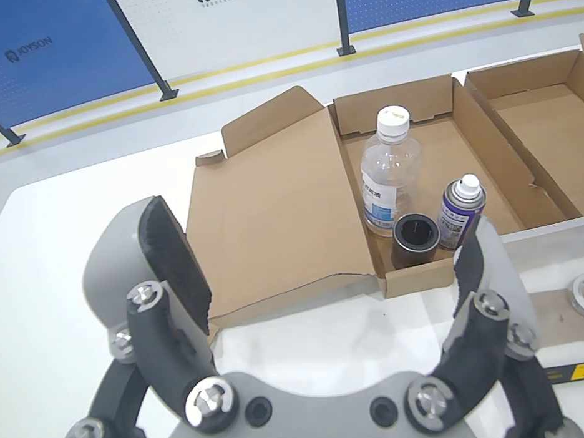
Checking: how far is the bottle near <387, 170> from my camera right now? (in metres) 0.305 metres
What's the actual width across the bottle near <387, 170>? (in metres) 0.059 metres
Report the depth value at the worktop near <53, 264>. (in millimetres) 481 millimetres
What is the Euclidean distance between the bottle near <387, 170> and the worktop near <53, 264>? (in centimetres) 56.5 centimetres
